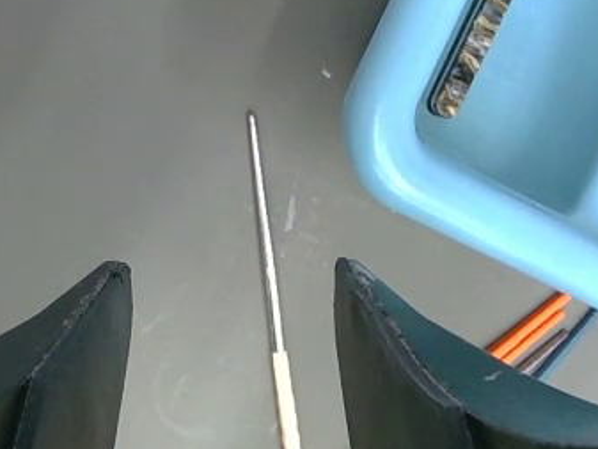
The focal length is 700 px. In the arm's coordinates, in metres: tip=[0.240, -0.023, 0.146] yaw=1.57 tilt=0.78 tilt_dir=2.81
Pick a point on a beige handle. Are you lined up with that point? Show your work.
Beige handle: at (284, 394)
Spot straight below the gripper: (132, 190)
Gap right in the image ≈ 0.066 m
Gap up in the image ≈ -0.096 m
Image right, in the arm's axes = (cos(yaw), sin(yaw)) = (cos(1.57), sin(1.57)) = (0.001, 1.000)
Image up, in the arm's axes = (-sin(yaw), cos(yaw)) = (-1.000, 0.001)
Move = gap right · image right + gap up · image up = 0.066 · (0.001, 1.000) + (-0.096) · (-1.000, 0.001) = (0.096, 0.066) m
Goal = tip + move = (0.240, -0.023) + (0.096, 0.066) = (0.336, 0.043) m
Distance to move = √(0.096² + 0.066²) = 0.116 m
Lined up (within 0.02 m)? 0.116 ≥ 0.02, so no
